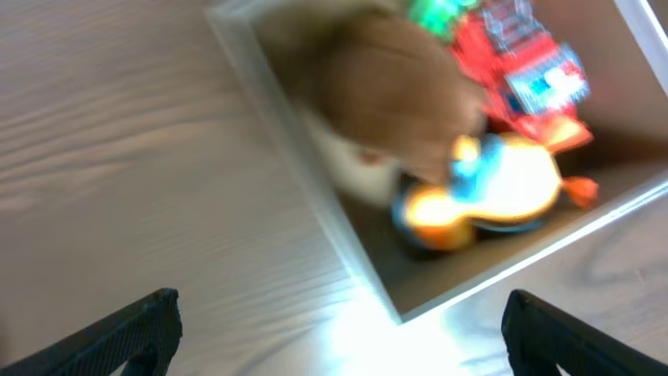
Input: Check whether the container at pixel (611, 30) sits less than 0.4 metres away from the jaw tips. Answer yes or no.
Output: Yes
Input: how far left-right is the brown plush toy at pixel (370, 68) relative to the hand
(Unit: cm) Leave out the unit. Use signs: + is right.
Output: 1.9
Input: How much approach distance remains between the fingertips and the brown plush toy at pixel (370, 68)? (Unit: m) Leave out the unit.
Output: 0.136
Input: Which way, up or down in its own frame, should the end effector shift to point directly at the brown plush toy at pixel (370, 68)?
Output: up
